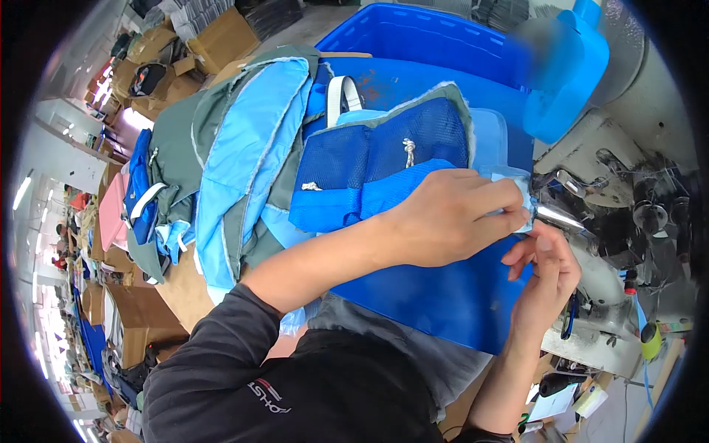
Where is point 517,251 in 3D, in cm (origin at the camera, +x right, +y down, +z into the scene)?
(15.0, 2.0, 18.0)

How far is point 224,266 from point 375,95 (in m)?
0.49

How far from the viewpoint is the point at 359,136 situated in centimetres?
35.2

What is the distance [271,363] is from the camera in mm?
277

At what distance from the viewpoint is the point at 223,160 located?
37.1cm

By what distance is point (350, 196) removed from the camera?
32.9cm

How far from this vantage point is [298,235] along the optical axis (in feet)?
1.32

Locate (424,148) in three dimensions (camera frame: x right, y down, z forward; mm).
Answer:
(86, -111, 286)

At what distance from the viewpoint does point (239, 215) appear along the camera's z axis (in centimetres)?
39.2

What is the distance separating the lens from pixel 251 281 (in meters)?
0.28

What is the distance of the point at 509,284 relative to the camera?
301 mm

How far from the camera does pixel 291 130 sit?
0.41 meters

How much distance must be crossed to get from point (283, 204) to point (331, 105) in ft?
0.75

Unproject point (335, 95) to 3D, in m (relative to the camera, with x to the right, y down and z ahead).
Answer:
(-0.052, -0.282, 0.413)
